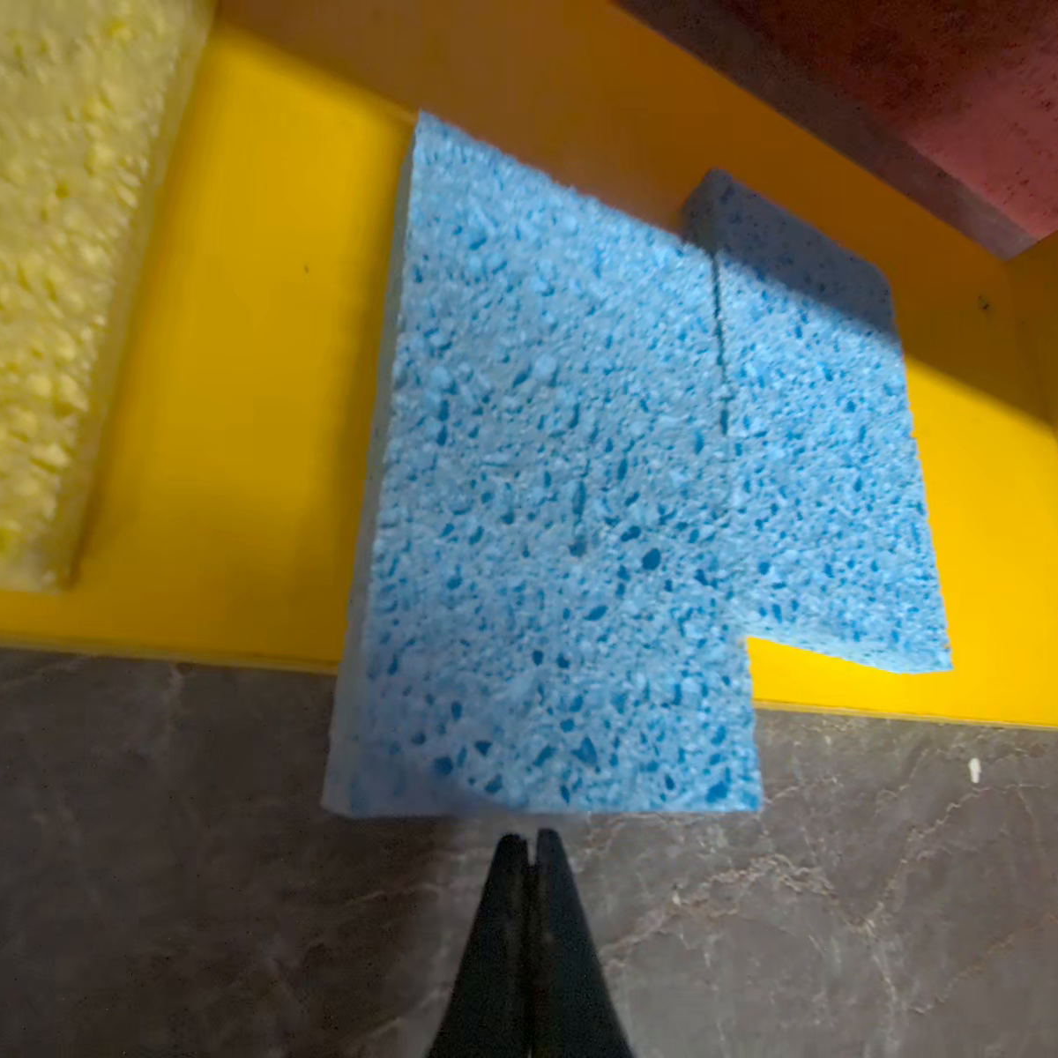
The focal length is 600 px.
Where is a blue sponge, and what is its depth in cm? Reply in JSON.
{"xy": [838, 582], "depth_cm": 14.0}
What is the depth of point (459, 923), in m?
0.107
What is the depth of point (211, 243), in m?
0.106
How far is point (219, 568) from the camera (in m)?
0.094
